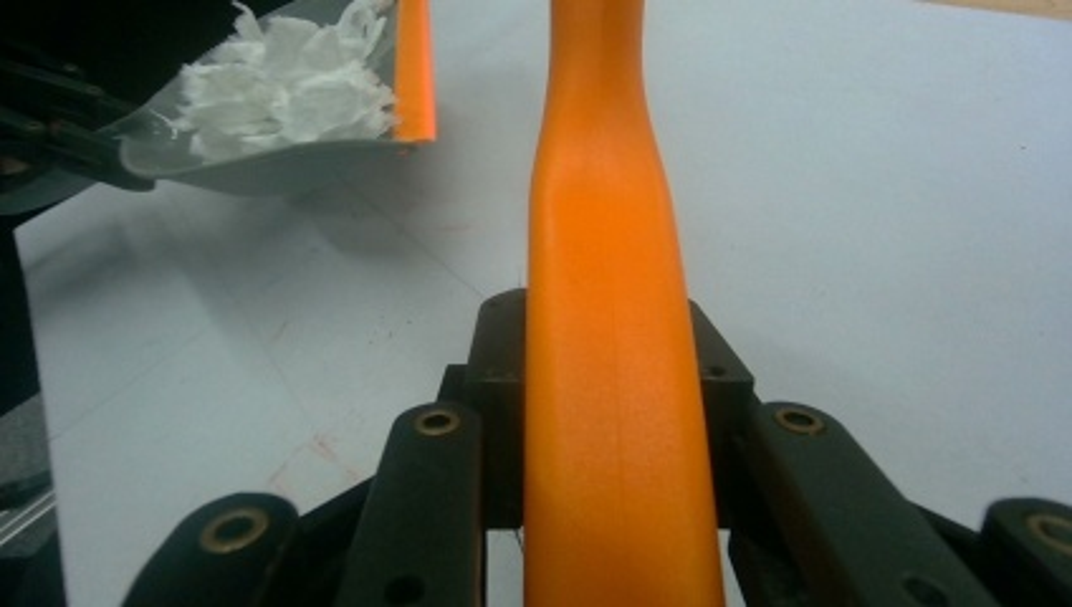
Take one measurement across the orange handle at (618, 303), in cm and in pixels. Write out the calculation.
True size: about 2.3 cm
Opposite edges: (529, 303), (686, 303)
Apparent size = 686 - 529 = 157 px
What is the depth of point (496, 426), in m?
0.079
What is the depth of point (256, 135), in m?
0.241
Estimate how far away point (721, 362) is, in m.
0.084
